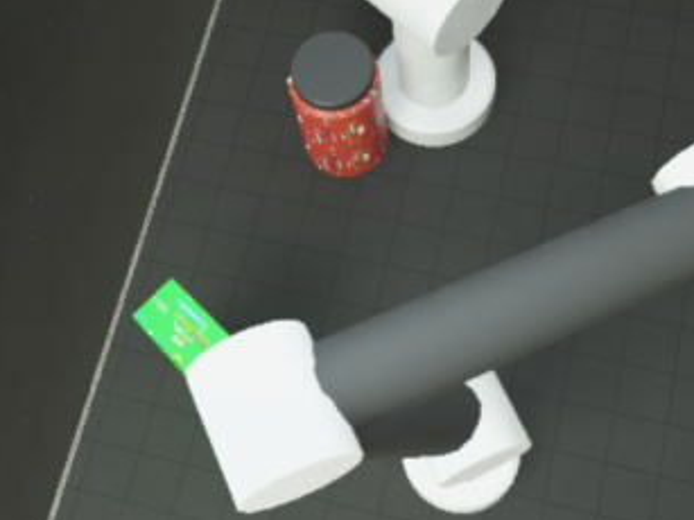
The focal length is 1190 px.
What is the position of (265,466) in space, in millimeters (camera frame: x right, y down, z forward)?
(-42, 104, 610)

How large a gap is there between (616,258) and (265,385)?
0.223 m

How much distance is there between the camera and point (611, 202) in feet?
3.532

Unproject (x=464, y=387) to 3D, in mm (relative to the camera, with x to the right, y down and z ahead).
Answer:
(79, 86, 826)

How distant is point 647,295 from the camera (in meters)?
0.721

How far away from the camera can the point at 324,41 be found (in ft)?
3.238

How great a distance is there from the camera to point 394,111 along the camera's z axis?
3.562 feet

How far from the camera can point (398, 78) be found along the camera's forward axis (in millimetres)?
1073

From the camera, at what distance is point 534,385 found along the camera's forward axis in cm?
102.9

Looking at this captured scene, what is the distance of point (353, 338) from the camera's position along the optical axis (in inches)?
25.83

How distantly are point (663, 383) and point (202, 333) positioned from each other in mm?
398

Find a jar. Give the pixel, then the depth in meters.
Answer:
(340, 102), 0.968 meters

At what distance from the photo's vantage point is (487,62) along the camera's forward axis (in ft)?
3.590
